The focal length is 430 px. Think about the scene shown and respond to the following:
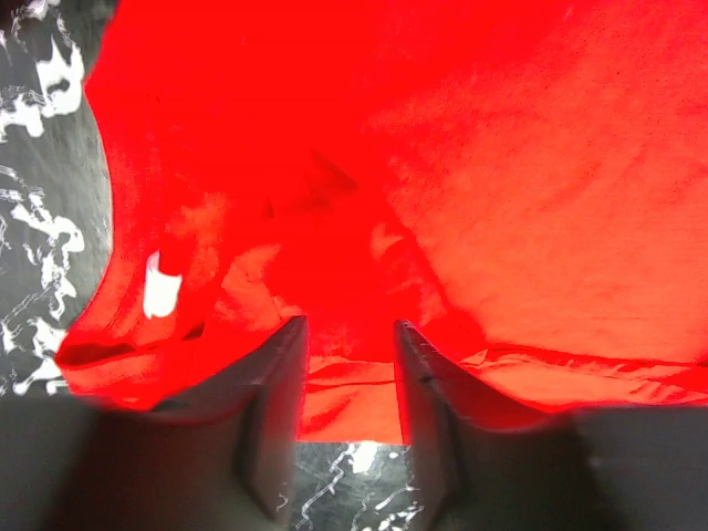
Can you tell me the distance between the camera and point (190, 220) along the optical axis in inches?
8.37

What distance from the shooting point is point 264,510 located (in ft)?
0.262

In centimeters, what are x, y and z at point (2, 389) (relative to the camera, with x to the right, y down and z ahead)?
(-20.4, 7.0, 24.6)

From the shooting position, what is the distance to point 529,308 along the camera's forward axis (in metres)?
0.296

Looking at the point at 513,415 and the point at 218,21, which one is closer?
the point at 513,415

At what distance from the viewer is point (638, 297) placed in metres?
0.314

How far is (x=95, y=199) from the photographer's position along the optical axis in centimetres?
20.2

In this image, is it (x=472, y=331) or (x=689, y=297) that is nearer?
(x=472, y=331)

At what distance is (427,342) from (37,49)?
0.187 metres

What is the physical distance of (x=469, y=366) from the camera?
30.9 cm

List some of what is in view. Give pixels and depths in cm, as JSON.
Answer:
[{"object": "white neck label", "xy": [163, 285], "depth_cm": 20.6}]

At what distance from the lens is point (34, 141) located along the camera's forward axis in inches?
7.26

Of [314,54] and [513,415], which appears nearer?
[513,415]

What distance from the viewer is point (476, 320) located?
290 mm

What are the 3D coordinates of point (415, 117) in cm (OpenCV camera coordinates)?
(2.9, -7.4, 21.0)

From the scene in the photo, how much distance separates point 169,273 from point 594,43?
23.6 cm

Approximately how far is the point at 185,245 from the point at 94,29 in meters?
0.097

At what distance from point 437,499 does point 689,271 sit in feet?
1.098
